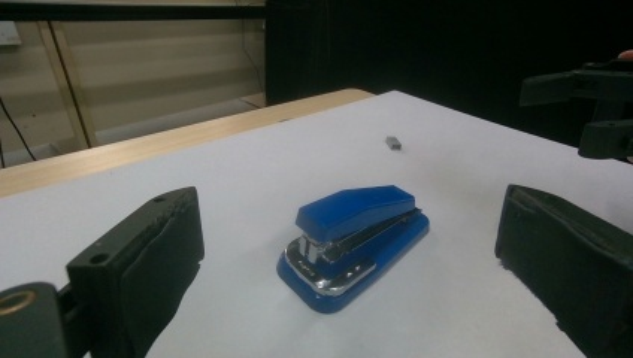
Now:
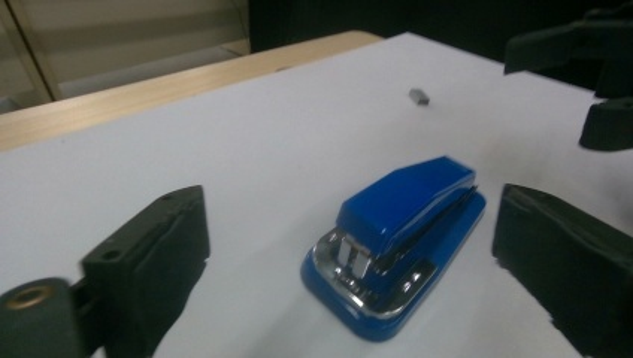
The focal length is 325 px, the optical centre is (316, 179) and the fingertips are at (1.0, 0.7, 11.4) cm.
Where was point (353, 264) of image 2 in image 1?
[308, 254]
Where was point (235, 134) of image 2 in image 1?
[239, 171]
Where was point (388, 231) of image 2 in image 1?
[327, 226]
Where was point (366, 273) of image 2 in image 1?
[317, 260]
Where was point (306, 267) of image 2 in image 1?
[281, 262]
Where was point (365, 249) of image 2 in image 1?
[313, 240]
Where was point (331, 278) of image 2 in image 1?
[296, 266]
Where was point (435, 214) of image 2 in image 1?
[375, 222]
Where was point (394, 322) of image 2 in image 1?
[338, 299]
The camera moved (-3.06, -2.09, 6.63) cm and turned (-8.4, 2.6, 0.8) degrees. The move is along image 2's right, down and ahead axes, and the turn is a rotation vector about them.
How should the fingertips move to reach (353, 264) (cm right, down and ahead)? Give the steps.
Same point in image 1: (308, 254)
Lens distortion: small
Without the rotation = (308, 254) rotated by (8.4, -2.6, -0.8) degrees = (294, 205)
Shift in x = 294 - 353 = -59 px
Pixels from centre = 294 - 316 = -22 px
Depth = (focal length × move right - pixels from centre × move ahead) / shift = (325 × (-3.06) - (-22) × 6.63) / (-59) = (-994.5 - (-145.86)) / (-59) = -848.64 / (-59) = 14.4 cm
Right of the camera = (x - centre x) × depth / focal length = (353 - 316) × 14.4 / 325 = 1.6 cm
Down from the camera = (y - centre y) × depth / focal length = (264 - 179) × 14.4 / 325 = 3.8 cm
From the fingertips = (right, down, depth) - fingertips = (1.6, 3.8, 14.4) - (1.0, 0.7, 11.4) = (0.6, 3.1, 3.0) cm
Is that point where the fingertips would close? no
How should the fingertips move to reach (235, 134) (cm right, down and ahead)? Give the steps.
Same point in image 1: (239, 171)
Lens distortion: small, but the shift is too small to rely on once the turn is undone
Depth by eye ≈ 26.7 cm
Right of the camera = (x - centre x) × depth / focal length = (235 - 316) × 26.7 / 325 = -6.7 cm
Down from the camera = (y - centre y) × depth / focal length = (134 - 179) × 26.7 / 325 = -3.7 cm
From the fingertips = (right, down, depth) - fingertips = (-6.7, -3.7, 26.7) - (1.0, 0.7, 11.4) = (-7.7, -4.4, 15.3) cm
Is that point where the fingertips would close? no
